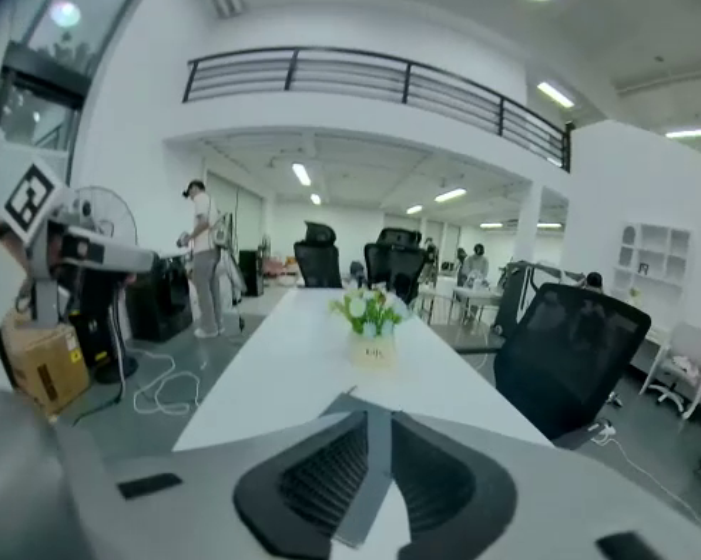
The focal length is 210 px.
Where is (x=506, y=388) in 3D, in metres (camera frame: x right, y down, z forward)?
(0.634, 0.436, 0.668)

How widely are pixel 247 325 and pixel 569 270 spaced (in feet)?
16.296

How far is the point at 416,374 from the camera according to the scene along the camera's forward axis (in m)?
0.452

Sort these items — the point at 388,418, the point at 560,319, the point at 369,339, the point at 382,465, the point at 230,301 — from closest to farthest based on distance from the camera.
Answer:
the point at 382,465 < the point at 388,418 < the point at 369,339 < the point at 560,319 < the point at 230,301

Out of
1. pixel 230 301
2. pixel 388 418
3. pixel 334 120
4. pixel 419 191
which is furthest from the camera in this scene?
pixel 419 191

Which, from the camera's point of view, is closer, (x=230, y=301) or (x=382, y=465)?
(x=382, y=465)

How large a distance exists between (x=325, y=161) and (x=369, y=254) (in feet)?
9.635

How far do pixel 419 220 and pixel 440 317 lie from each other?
267.8 centimetres

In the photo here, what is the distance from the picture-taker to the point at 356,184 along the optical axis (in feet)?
16.028

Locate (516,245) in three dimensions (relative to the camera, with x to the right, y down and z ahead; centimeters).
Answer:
(260.8, -61.3, 282.2)

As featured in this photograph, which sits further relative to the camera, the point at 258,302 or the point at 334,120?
the point at 258,302

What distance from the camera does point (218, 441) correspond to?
24.9cm

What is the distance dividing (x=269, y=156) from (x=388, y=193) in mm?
2699

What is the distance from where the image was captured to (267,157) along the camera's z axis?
3.885 meters

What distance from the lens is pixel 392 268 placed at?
175.8 cm

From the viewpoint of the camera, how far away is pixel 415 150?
3113mm

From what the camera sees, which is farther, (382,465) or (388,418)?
(388,418)

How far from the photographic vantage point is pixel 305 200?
5.301m

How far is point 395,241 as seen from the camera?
1.657 metres

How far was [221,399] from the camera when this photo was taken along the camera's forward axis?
1.115 feet

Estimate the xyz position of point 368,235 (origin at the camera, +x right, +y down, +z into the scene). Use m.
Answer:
(0.446, -1.143, 5.485)

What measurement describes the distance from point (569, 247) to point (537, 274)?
1.268m

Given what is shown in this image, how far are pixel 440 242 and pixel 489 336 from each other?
2956mm
